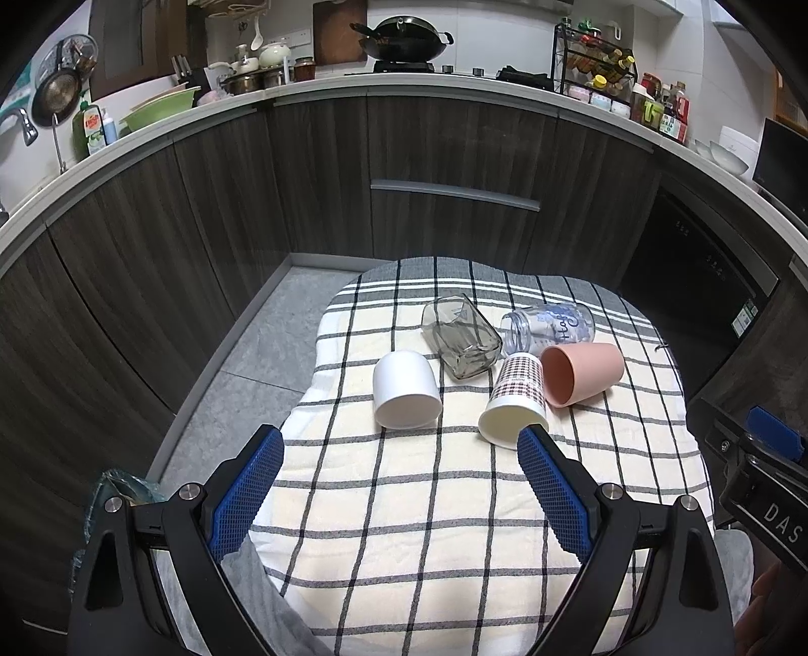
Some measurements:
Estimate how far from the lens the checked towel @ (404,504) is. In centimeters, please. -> 27.4 centimeters
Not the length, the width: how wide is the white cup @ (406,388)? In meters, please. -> 0.065 meters
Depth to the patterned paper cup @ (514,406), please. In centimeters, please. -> 27.5 centimeters
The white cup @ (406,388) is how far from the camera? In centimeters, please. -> 28.8 centimeters
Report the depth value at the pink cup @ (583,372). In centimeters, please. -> 30.3 centimeters
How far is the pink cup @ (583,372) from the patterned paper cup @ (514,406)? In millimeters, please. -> 104 millimeters
